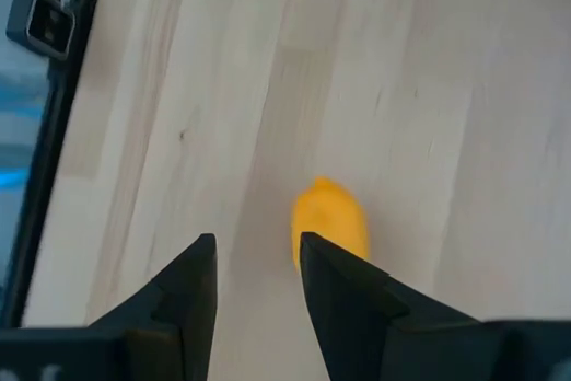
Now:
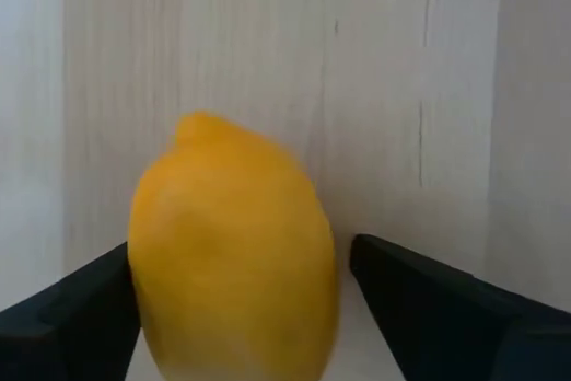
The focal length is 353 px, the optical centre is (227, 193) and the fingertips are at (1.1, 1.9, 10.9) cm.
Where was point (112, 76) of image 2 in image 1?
[282, 149]
